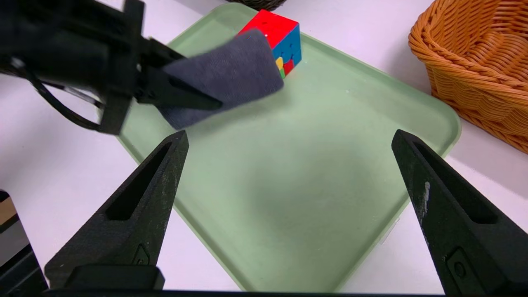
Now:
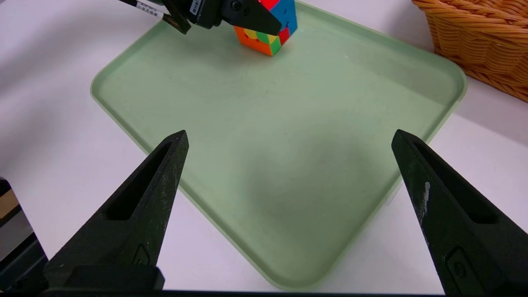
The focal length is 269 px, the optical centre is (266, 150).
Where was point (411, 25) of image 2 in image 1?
[411, 64]
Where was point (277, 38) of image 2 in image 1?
[281, 69]
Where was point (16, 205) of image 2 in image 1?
[14, 214]
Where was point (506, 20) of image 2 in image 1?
[498, 79]
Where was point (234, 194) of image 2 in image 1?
[232, 222]
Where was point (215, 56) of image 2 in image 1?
hidden
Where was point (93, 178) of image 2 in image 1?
[95, 197]
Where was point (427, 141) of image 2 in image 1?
hidden
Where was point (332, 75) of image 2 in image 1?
[333, 109]
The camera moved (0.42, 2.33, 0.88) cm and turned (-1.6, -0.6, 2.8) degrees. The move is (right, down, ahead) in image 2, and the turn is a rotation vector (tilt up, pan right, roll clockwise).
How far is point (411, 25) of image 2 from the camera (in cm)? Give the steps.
Same point in image 1: (411, 64)
Lens distortion: small
Corrected for the turn = (411, 64) rotated by (1.6, 0.6, -2.8) degrees = (411, 48)
Disparity in y = 48 - 25 = 23 px
Pixels from centre = 48 - 150 = -102 px
Depth = (focal length * move down - pixels from centre * move ahead) / disparity = (269 * 2.33 - (-102) * 0.88) / 23 = (626.77 - (-89.76)) / 23 = 716.53 / 23 = 31.2 cm
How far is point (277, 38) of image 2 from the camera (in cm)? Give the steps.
Same point in image 1: (281, 69)
Lens distortion: small
Corrected for the turn = (281, 69) rotated by (1.6, 0.6, -2.8) degrees = (280, 60)
Disparity in y = 60 - 38 = 22 px
Pixels from centre = 60 - 150 = -90 px
Depth = (focal length * move down - pixels from centre * move ahead) / disparity = (269 * 2.33 - (-90) * 0.88) / 22 = (626.77 - (-79.2)) / 22 = 705.97 / 22 = 32.1 cm
